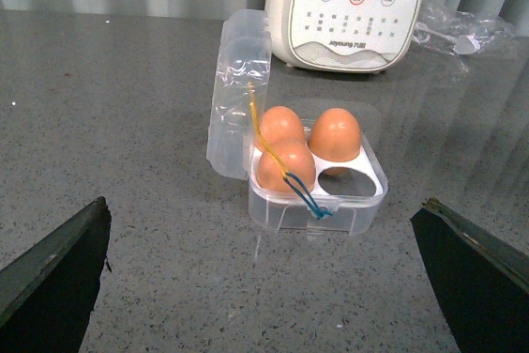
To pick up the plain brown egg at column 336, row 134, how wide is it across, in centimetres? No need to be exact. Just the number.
4
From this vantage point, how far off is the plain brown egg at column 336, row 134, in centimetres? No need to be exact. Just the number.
30
